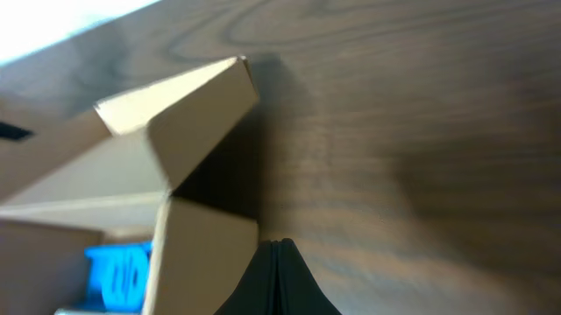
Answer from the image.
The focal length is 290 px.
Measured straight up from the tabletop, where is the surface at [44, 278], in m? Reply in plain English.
Its height is 0.049 m.

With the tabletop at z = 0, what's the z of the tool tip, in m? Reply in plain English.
The drop is 0.112 m.

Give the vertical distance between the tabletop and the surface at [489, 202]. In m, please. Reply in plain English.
Its height is 0.000 m.

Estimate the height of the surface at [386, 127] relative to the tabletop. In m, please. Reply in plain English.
Its height is 0.000 m.

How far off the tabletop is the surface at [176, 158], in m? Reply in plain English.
It's 0.097 m up.

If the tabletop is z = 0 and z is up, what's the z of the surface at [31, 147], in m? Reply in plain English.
It's 0.085 m up.

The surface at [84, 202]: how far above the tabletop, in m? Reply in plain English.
Its height is 0.092 m.

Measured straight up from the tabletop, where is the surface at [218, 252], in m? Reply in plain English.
It's 0.055 m up.

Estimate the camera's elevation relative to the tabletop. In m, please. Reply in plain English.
The camera is at 0.203 m.

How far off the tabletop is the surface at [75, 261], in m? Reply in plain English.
Its height is 0.028 m.

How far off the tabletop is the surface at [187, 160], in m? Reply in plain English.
It's 0.088 m up.

